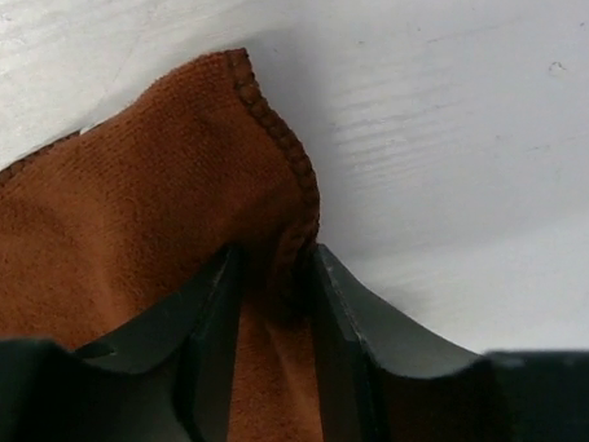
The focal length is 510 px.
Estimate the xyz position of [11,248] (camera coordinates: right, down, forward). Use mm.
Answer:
(-79, 8, 140)

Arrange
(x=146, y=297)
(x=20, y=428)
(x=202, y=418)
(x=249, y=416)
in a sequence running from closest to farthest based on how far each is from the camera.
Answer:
1. (x=20, y=428)
2. (x=202, y=418)
3. (x=146, y=297)
4. (x=249, y=416)

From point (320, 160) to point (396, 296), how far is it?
53mm

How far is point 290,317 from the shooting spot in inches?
5.88

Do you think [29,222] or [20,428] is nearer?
[20,428]

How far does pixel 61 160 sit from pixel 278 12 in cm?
6.7

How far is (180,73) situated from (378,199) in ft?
0.21

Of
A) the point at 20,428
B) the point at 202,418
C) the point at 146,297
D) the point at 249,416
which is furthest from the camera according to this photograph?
the point at 249,416

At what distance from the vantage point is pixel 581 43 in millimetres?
130

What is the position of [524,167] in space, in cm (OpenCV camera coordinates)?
(6.5, -1.5, 14.5)

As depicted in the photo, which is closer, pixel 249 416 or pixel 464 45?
pixel 464 45

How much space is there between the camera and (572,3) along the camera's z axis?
12.5 cm

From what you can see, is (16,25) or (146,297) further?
(146,297)

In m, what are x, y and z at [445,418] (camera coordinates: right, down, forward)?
(0.012, 0.015, 0.041)

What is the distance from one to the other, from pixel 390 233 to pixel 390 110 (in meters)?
0.04

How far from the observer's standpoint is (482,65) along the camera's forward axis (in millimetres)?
130

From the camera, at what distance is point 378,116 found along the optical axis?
0.14 metres

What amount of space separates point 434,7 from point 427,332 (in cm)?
8.1

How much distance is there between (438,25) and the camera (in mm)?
125

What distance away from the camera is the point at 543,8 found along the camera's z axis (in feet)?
0.41

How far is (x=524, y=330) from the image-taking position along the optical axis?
0.569ft

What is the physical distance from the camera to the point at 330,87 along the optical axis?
0.13 meters

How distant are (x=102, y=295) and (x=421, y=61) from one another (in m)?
0.11
